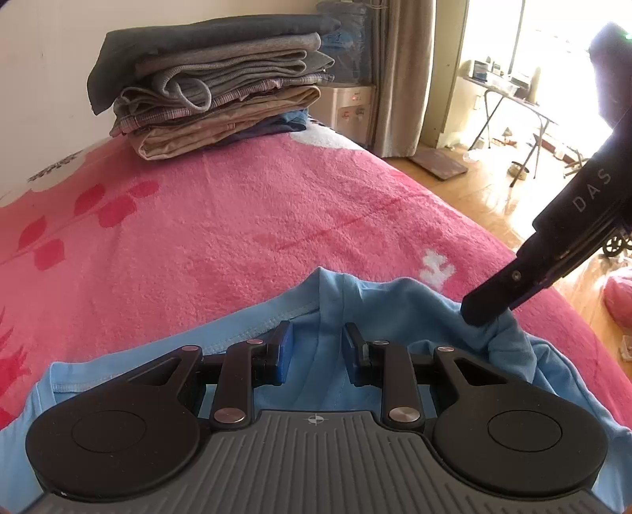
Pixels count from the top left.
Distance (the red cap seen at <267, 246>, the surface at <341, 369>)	No red cap in this image
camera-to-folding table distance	40.7 inches
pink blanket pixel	<237, 222>
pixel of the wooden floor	<494, 198>
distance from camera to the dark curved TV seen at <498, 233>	Not in the image
